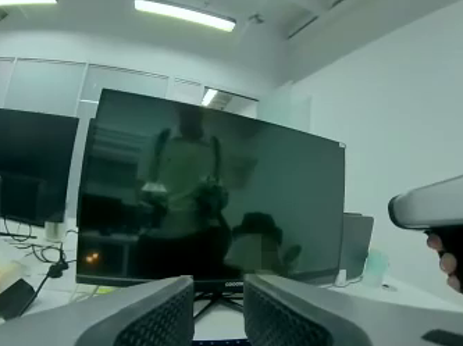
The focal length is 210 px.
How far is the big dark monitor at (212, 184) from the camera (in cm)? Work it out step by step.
Actual size ≈ 36.0 cm
Endpoints: (205, 289), (218, 112)
Size in the image = √((218 - 205)² + (289 - 112)²) = 177 px
Distance from the camera = focal length · actual size / size in the image = 210 · 36.0 / 177 = 42.7 cm
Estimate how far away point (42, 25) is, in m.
2.200
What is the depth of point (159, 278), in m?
0.358
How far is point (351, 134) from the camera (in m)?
1.778
